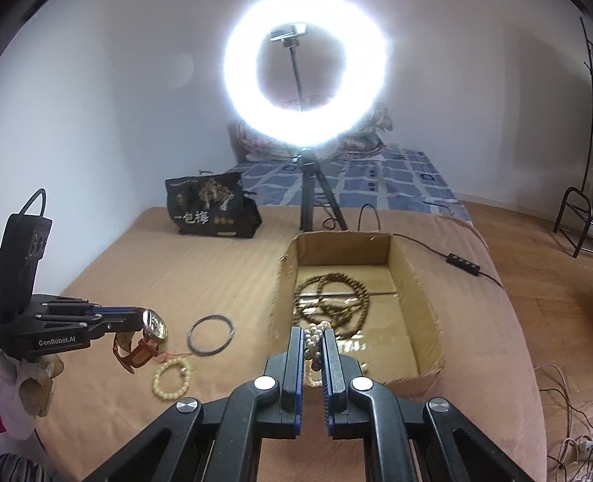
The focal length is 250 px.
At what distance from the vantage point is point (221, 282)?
420 mm

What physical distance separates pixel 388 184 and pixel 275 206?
16.10 inches

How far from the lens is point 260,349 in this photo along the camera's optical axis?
0.968ft

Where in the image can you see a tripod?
(308, 196)

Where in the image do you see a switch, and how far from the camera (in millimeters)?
(463,265), 386 millimeters

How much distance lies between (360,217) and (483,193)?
1440 mm

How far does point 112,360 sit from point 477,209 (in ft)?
6.176

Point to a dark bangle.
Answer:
[210, 340]

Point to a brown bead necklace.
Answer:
(332, 297)

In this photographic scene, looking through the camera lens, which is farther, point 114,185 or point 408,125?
point 408,125

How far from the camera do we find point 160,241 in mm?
585

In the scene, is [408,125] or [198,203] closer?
[198,203]

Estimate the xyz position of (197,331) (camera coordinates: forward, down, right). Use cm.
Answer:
(32.6, 12.7, -14.4)

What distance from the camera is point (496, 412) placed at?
164mm

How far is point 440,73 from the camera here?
3.628ft

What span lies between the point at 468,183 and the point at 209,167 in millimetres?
1600

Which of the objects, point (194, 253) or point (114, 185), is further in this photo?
point (114, 185)

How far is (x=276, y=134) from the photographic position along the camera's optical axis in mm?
401

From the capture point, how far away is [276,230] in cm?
56.5

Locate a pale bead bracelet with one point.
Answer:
(172, 379)

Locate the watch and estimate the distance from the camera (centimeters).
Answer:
(152, 332), 16.7 centimeters

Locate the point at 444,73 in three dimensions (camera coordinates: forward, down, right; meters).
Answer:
(1.098, -1.075, 0.882)

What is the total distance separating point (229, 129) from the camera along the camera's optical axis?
117.8 centimetres
